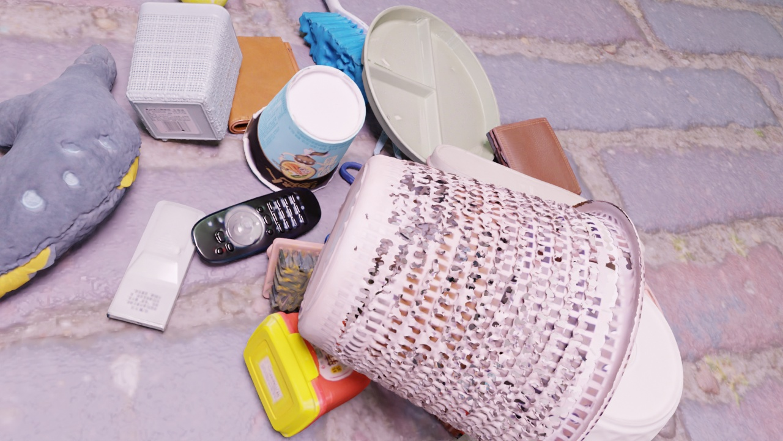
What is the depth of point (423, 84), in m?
0.689
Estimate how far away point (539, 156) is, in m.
0.717
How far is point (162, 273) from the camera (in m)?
0.496
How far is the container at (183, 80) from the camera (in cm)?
57.3
